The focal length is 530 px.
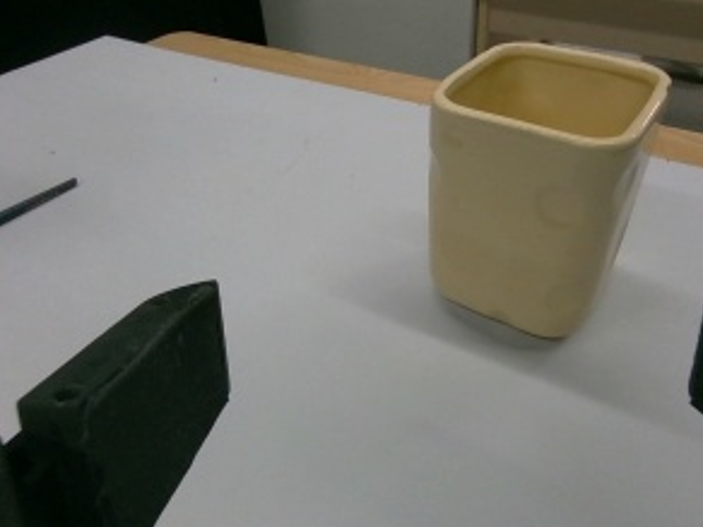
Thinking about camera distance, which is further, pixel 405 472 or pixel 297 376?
pixel 297 376

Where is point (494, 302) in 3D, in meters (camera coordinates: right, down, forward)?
(0.067, 0.018, 0.240)

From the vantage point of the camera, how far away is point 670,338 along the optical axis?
0.770ft

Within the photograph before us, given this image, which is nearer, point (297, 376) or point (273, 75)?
point (297, 376)

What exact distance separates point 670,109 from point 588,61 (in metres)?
1.73

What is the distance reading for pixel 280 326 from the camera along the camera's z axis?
0.27m

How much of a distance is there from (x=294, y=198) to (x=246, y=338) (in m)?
0.12

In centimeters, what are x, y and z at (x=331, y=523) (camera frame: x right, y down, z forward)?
(-0.7, 9.5, 19.1)

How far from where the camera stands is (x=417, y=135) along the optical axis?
40.1 cm

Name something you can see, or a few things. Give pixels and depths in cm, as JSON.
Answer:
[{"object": "cup", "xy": [545, 181], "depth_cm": 18.4}]

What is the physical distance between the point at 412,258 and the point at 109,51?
47.4 centimetres

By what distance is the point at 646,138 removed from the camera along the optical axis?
0.18m

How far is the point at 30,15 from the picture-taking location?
1174mm

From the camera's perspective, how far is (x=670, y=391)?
213 millimetres

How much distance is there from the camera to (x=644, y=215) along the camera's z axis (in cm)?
30.6

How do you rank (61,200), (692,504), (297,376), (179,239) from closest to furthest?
1. (692,504)
2. (297,376)
3. (179,239)
4. (61,200)

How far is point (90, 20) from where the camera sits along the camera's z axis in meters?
1.27
